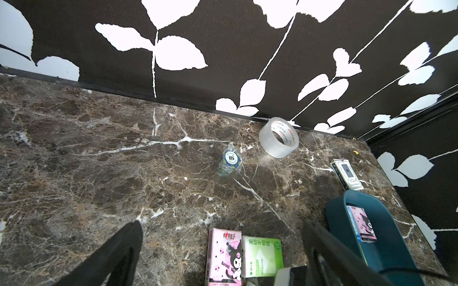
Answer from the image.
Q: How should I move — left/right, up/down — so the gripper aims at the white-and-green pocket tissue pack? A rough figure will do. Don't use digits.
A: right two inches, down eight inches
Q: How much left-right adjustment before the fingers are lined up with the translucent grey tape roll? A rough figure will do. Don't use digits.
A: right five inches
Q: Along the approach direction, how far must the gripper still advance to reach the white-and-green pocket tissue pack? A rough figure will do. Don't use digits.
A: four inches
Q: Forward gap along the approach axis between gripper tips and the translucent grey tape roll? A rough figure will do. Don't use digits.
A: twelve inches
